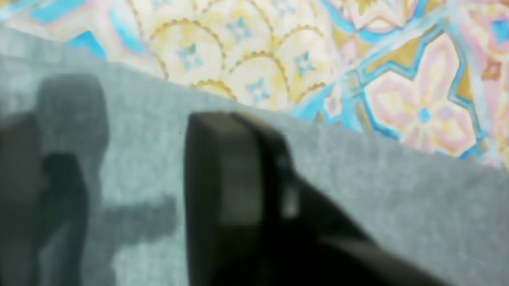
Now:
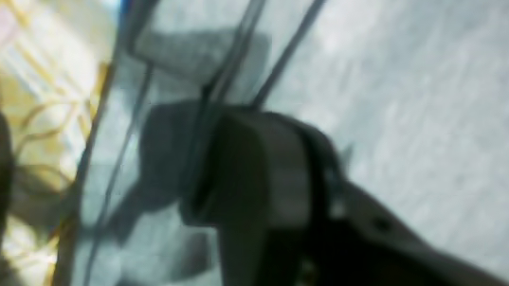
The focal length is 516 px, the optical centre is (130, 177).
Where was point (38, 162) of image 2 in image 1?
out of view
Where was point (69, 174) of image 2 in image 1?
out of view
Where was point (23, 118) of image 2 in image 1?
out of view
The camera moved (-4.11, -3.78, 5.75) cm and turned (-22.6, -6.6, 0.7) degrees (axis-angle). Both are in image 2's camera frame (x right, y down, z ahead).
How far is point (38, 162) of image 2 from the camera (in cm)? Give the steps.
Match in image 1: out of view, so can't triangulate
Depth ≈ 12.1 cm
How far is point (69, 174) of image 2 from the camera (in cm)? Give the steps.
Match in image 1: out of view, so can't triangulate
Depth ≈ 12.4 cm
